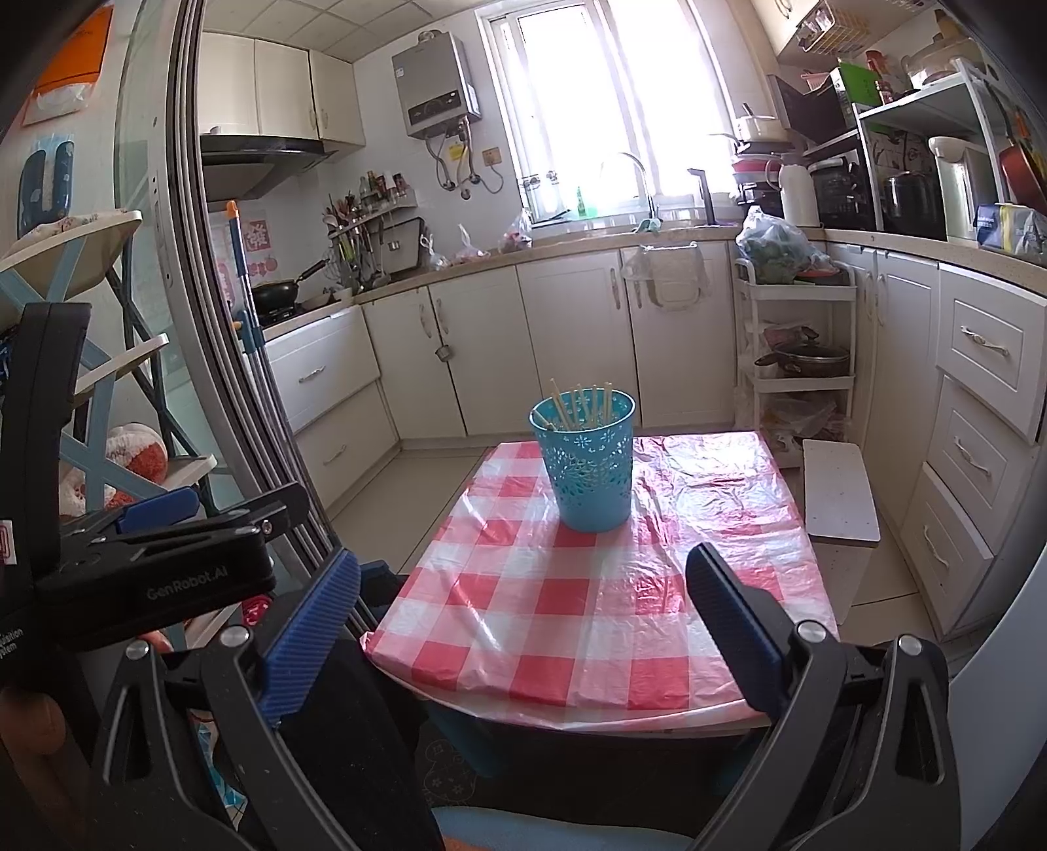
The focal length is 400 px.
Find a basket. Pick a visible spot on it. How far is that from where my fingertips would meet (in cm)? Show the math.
Where the fingertips would meet: at (527, 549), depth: about 12.9 cm
Basket: at (587, 465), depth: about 46.7 cm
Ahead = object depth - fingertip depth = 46.7 - 12.9 = 33.8 cm
Right of the fingertips: about 7.3 cm
Down from the fingertips: about -0.5 cm
Straight-line distance = sqrt(ahead^2 + right^2 + down^2) = sqrt(33.8^2 + 7.3^2 + (-0.5)^2) = 34.6 cm
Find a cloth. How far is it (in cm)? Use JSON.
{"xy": [521, 618], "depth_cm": 41.1}
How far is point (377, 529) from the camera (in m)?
1.383
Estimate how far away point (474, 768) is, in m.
0.533
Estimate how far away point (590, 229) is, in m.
1.706
